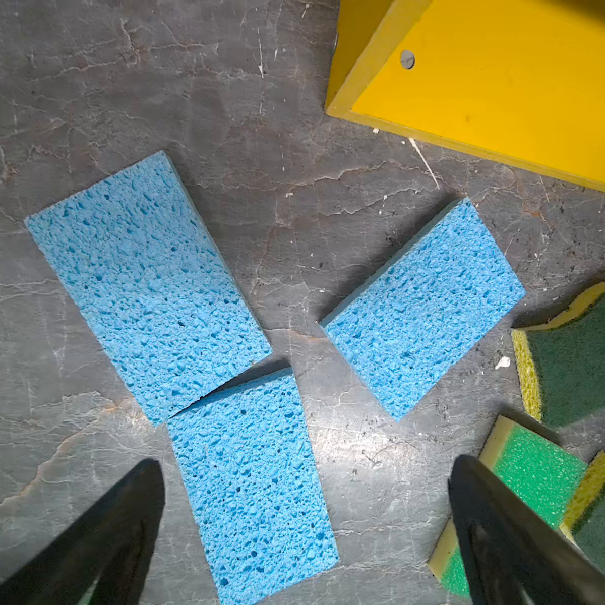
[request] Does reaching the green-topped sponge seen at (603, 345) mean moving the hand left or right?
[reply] right
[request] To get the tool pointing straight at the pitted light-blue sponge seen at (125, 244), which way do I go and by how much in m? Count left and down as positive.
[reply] (0.095, -0.028)
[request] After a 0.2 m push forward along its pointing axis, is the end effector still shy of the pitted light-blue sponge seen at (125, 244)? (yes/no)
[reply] No
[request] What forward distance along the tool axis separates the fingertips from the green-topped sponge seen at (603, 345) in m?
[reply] 0.129
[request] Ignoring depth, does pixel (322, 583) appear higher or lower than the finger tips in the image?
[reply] Lower
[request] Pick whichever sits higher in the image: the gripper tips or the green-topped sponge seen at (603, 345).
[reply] The green-topped sponge seen at (603, 345)
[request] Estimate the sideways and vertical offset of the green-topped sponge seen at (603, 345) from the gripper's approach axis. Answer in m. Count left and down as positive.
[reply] (-0.204, 0.050)
